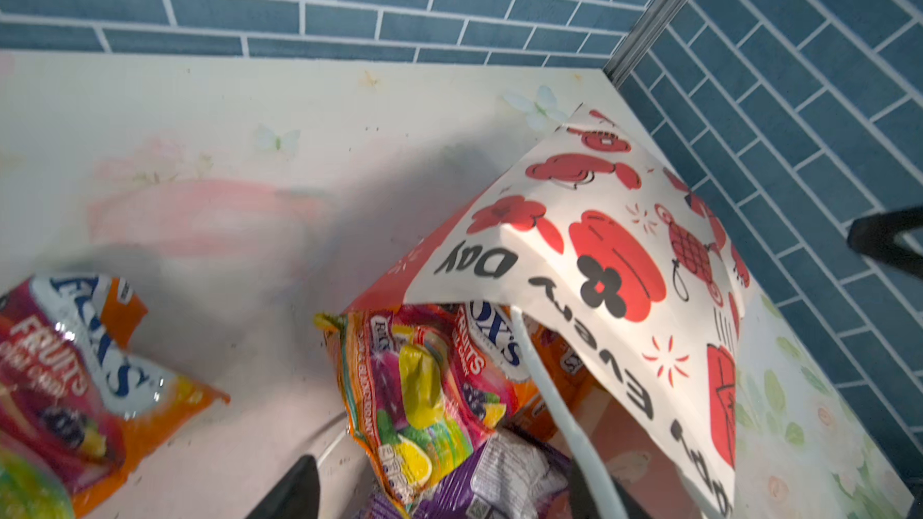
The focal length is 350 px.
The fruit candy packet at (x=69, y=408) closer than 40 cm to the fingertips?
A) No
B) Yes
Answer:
B)
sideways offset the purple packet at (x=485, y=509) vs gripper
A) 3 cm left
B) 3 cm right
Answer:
B)
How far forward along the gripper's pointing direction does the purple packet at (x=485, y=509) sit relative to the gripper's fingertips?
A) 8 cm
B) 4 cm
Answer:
A)
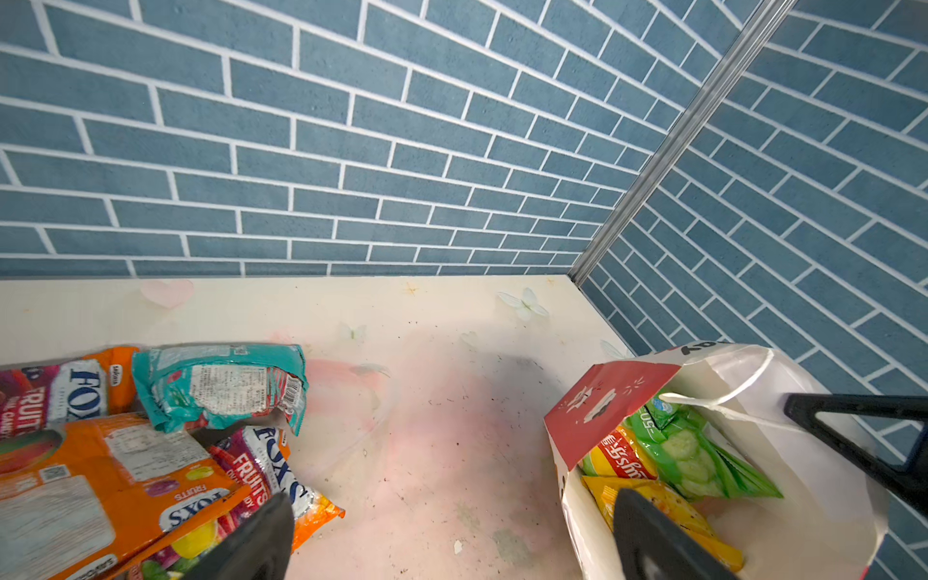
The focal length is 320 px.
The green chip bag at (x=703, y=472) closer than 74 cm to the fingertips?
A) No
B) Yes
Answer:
B)
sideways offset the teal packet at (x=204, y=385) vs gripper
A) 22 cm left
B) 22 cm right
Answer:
A)
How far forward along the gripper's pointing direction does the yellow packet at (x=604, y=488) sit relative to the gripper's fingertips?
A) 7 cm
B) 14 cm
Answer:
B)
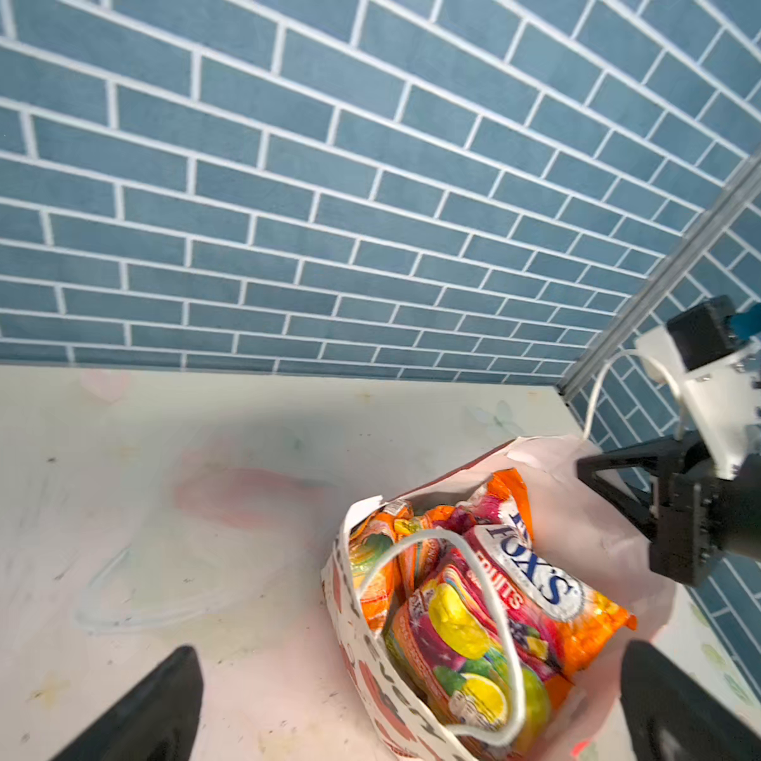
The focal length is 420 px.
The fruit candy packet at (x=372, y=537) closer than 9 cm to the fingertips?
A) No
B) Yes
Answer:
A)
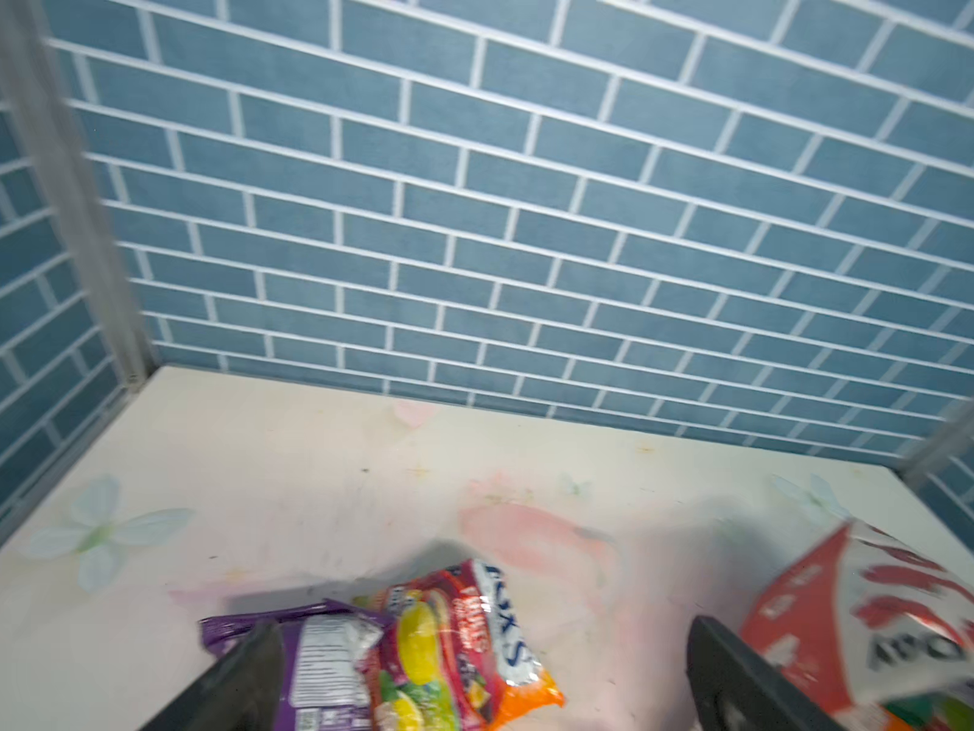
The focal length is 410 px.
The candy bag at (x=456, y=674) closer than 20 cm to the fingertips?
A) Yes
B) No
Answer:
B)
